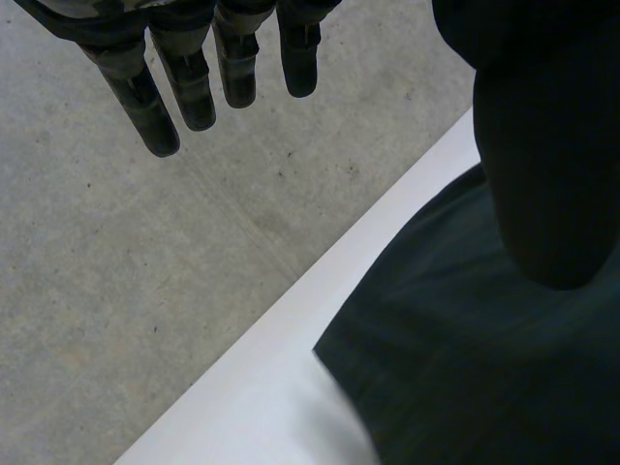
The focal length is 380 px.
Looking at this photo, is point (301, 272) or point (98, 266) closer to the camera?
point (98, 266)

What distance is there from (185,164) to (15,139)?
0.223 metres

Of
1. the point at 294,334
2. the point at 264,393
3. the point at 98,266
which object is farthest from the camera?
the point at 98,266

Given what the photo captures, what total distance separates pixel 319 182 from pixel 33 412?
533mm

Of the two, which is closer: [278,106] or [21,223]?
[21,223]

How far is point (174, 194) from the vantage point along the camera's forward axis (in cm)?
58.3

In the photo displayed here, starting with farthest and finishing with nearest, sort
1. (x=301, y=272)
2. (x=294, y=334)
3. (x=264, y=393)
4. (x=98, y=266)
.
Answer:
(x=301, y=272) > (x=98, y=266) > (x=294, y=334) > (x=264, y=393)

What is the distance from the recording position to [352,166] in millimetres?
695

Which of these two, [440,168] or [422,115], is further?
[422,115]

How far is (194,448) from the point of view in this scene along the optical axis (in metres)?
0.383

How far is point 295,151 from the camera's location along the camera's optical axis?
25.90 inches

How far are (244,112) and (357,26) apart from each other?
291mm

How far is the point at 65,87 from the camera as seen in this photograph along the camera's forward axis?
0.537 metres

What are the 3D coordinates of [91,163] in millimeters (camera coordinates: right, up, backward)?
(-316, 105, -544)

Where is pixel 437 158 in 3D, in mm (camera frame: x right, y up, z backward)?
(217, 133, -652)

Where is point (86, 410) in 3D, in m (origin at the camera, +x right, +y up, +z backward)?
(-0.312, -0.243, -0.524)

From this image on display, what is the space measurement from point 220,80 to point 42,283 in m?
0.398

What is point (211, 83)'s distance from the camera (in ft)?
2.007

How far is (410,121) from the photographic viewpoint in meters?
0.747

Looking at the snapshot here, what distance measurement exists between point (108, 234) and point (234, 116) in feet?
0.877

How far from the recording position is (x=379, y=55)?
0.730 m

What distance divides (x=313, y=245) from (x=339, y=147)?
185 mm

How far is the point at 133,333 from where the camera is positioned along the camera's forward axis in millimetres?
551
